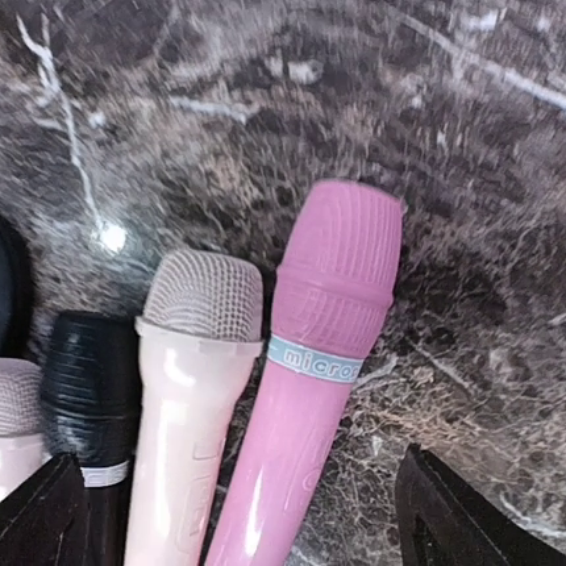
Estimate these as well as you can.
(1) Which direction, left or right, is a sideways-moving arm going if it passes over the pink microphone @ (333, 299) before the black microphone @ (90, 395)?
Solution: Left.
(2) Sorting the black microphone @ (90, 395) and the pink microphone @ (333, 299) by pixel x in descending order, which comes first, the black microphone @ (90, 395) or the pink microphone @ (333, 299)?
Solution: The pink microphone.
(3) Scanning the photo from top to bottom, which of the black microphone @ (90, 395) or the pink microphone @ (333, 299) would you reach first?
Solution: The pink microphone.
